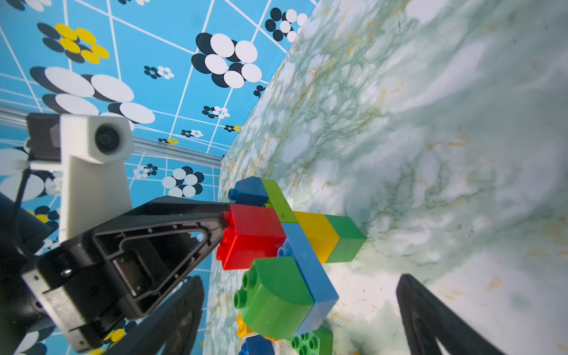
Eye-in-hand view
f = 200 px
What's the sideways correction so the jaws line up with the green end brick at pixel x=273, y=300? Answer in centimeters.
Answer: Left by 1.2 centimeters
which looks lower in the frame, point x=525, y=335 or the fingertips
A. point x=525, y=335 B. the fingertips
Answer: A. point x=525, y=335
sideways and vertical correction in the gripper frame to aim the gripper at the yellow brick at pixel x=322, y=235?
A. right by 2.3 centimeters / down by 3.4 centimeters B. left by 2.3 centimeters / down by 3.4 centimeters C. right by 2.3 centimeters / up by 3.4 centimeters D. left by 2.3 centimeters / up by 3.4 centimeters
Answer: A. right by 2.3 centimeters / down by 3.4 centimeters
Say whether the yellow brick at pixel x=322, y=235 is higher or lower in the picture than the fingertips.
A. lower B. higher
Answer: B. higher
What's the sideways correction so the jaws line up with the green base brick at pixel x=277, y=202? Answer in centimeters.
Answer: Left by 1.8 centimeters
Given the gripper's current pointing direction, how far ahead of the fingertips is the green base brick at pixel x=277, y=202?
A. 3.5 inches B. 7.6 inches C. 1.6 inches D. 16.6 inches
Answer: A. 3.5 inches
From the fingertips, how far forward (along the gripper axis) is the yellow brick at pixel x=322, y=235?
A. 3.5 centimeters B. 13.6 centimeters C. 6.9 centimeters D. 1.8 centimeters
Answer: C. 6.9 centimeters
